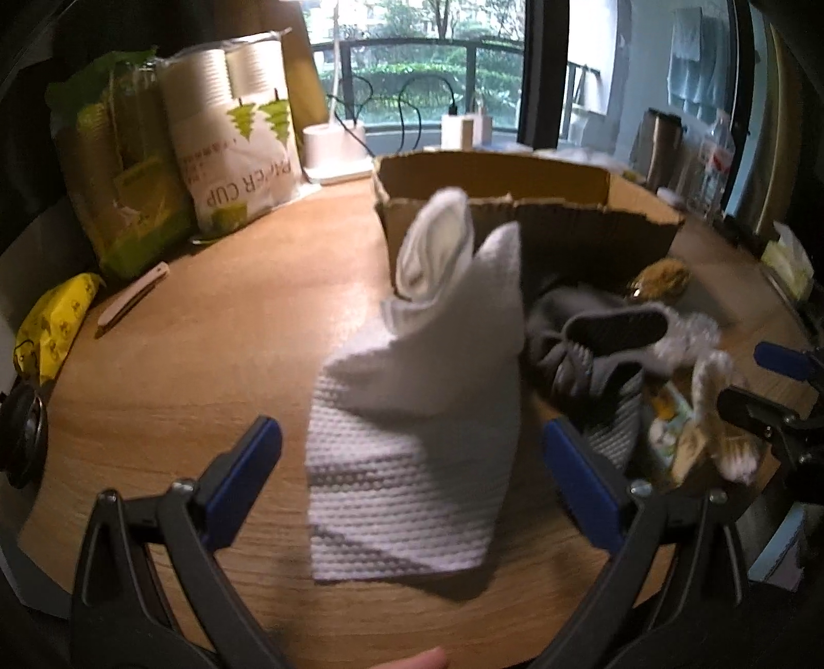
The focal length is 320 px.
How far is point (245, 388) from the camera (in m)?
0.164
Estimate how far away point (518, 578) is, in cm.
9.7
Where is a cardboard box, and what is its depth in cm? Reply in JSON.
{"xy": [590, 226], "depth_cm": 18.2}
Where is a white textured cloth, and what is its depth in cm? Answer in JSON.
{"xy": [416, 419], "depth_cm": 15.0}
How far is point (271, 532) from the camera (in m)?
0.110
